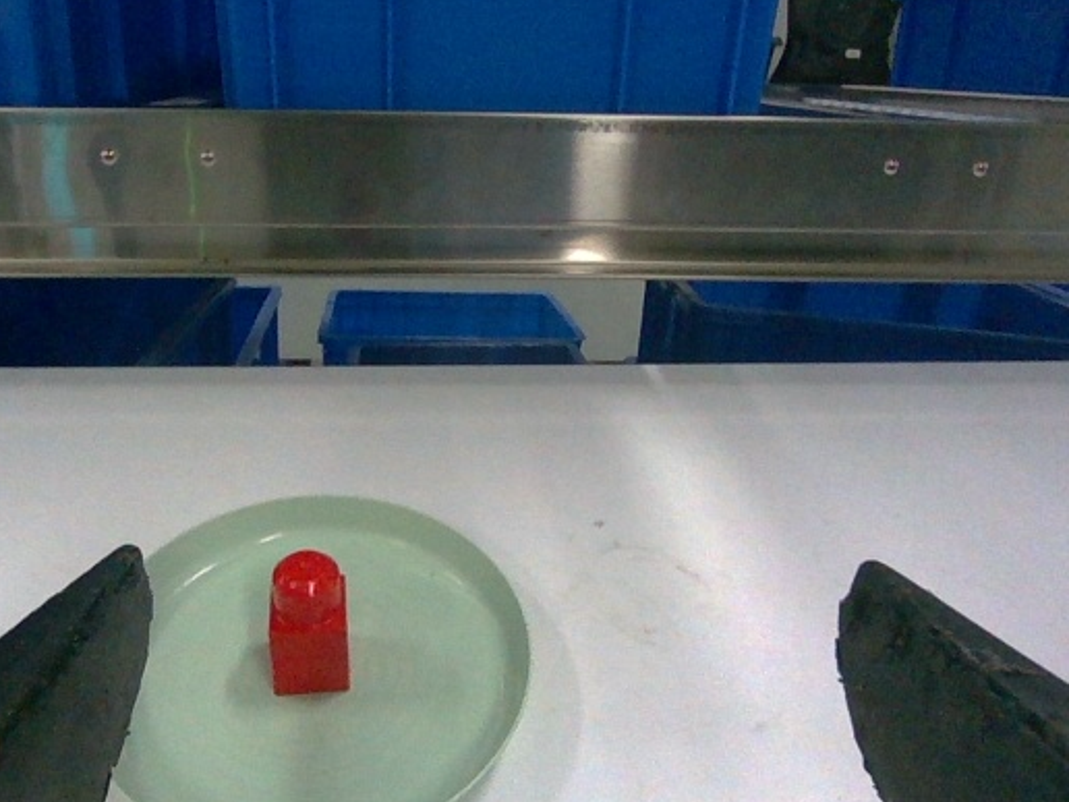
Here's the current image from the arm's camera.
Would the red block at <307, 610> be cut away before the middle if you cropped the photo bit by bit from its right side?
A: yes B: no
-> B
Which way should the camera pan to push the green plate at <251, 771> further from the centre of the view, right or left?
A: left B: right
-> B
